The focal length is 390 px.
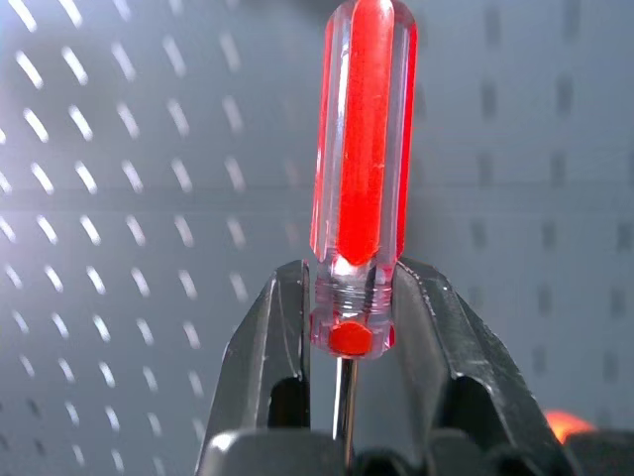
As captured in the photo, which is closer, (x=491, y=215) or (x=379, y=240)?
(x=379, y=240)

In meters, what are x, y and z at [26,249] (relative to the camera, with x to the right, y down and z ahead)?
(-0.148, 0.005, 0.196)

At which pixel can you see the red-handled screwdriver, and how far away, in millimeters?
[363, 139], 93 millimeters

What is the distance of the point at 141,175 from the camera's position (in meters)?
0.174

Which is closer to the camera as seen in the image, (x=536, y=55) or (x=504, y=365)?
(x=504, y=365)

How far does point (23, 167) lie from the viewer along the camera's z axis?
0.186 meters

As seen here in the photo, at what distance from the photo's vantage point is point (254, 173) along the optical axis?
164mm

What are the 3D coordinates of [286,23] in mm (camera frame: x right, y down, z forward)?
(-11, -82, 147)

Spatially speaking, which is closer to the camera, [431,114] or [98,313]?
[431,114]

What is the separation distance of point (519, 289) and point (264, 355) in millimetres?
121

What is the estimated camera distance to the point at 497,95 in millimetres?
140

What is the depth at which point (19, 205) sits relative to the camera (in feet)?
0.630

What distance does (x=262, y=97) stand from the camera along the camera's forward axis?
15.6cm

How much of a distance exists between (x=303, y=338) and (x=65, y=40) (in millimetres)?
176

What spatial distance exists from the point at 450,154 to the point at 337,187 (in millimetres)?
71

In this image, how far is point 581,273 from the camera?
144 millimetres

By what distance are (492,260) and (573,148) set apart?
0.160 ft

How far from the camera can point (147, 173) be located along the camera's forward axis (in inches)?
6.82
